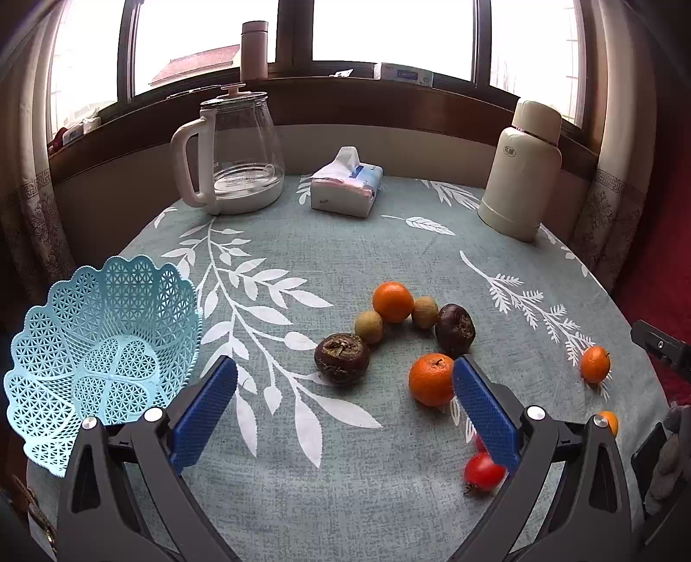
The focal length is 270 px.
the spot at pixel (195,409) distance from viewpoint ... 7.3 centimetres
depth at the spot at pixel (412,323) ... 24.2 centimetres
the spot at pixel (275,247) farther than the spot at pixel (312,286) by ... 4.4 centimetres
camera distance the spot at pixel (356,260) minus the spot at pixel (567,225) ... -42.2 centimetres
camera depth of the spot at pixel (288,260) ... 29.8 centimetres
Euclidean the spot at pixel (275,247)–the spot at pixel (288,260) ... 3.0 centimetres
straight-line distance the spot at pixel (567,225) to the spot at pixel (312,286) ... 101.7 centimetres
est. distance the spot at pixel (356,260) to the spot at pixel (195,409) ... 24.9 centimetres
